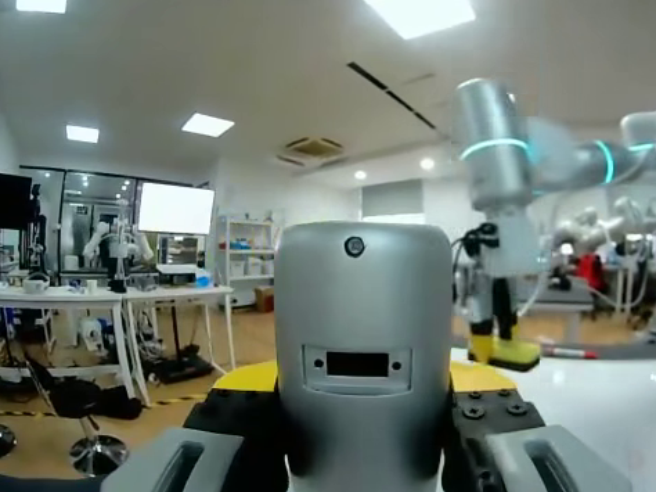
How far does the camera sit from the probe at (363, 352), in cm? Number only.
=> 7
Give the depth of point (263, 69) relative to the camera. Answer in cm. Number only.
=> 236
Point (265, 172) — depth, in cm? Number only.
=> 525
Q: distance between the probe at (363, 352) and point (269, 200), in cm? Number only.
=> 542
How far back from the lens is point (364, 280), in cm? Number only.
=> 7
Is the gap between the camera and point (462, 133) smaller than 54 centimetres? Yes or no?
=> Yes
